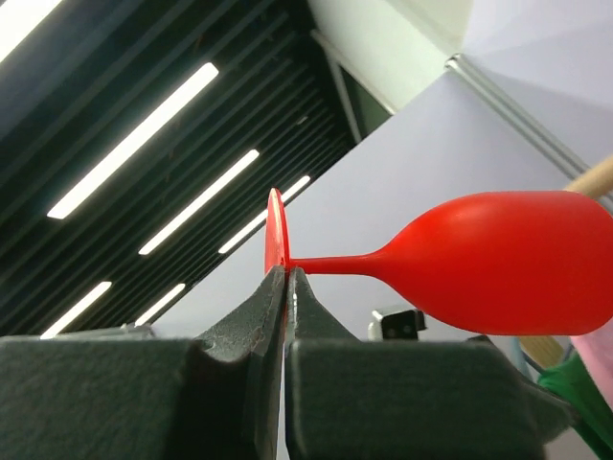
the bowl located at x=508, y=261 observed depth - 0.13 m.
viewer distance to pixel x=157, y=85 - 1.82 m.
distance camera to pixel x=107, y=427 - 0.03 m.
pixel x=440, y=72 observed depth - 1.25 m.
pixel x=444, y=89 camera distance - 0.87 m.
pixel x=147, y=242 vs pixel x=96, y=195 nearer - Pixel x=96, y=195.
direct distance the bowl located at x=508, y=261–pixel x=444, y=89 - 0.85 m.
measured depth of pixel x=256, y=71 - 2.14 m.
